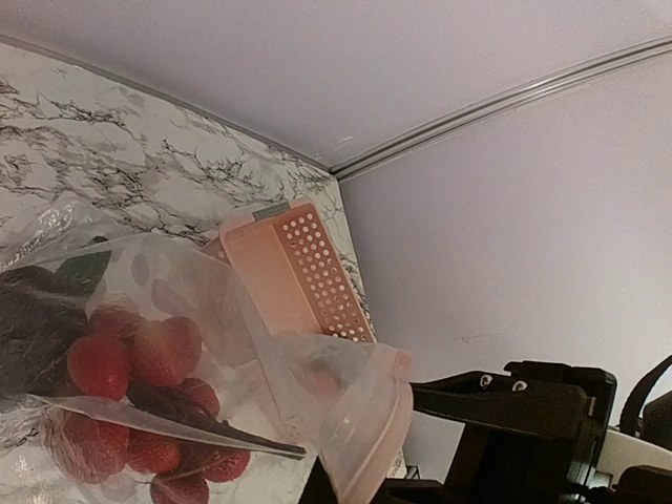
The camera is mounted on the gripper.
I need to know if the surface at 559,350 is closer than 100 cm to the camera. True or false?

True.

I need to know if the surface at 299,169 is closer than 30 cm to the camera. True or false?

False.

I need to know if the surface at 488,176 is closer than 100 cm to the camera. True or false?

True.

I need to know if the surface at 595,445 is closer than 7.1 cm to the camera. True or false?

False.

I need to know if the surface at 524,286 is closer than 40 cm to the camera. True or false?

False.

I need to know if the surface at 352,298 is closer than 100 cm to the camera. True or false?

True.

